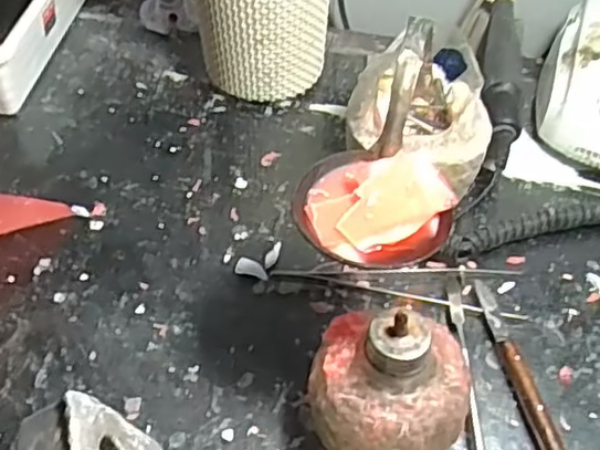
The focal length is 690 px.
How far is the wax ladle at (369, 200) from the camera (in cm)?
32.6
